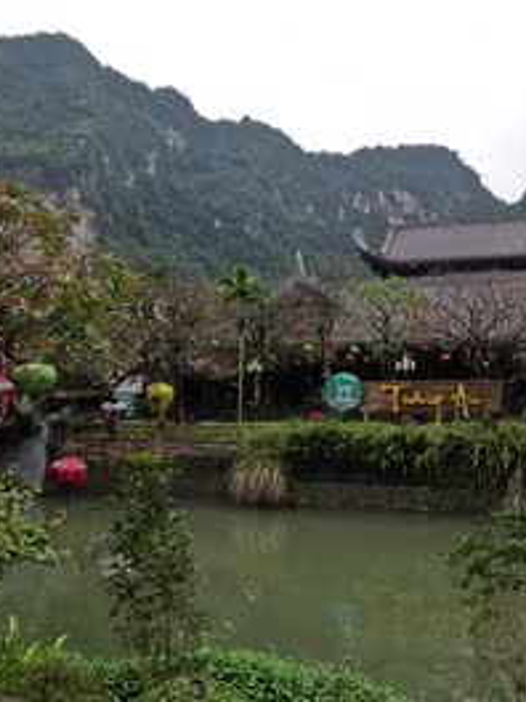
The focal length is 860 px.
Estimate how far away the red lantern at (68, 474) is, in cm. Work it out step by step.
Endpoints: (47, 472), (88, 472)
True size ≈ 22.0 cm
Size in the image = 88 - 47 = 41 px
Distance from the camera = focal length · true size / size in the image = 860 · 22.0 / 41 = 461.5 cm
